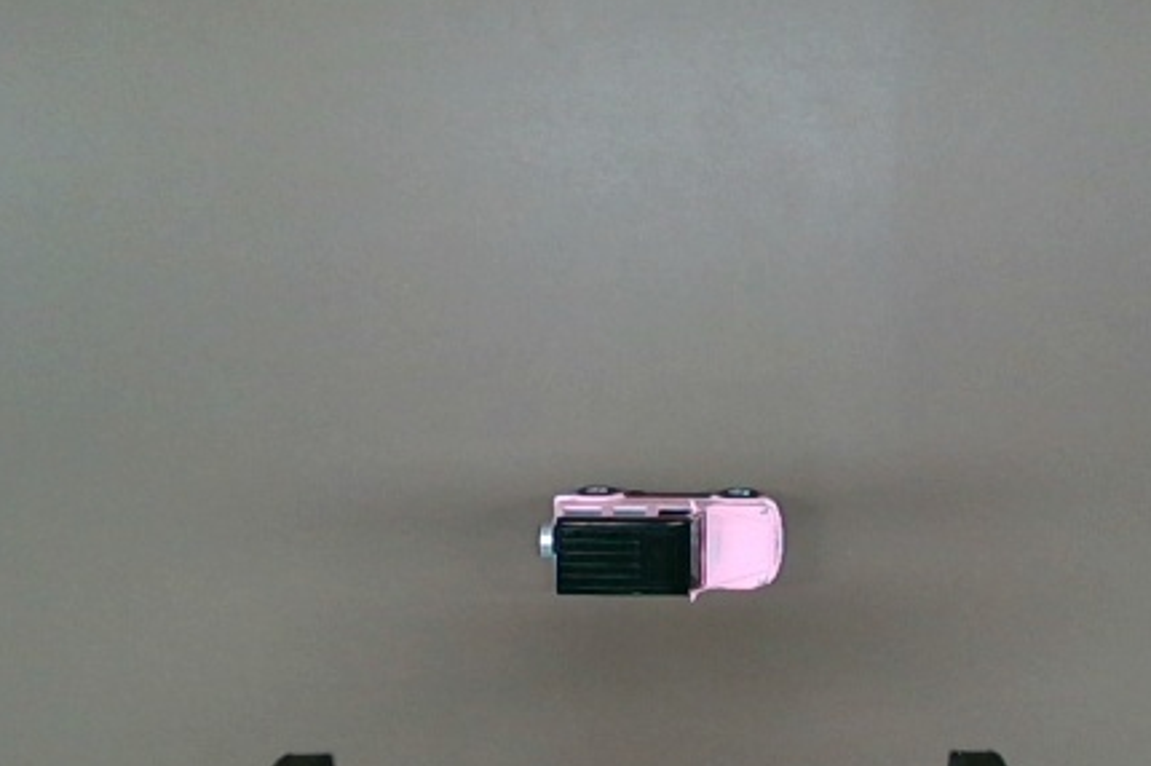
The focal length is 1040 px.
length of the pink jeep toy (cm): 12.8
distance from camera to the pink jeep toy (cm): 54.5
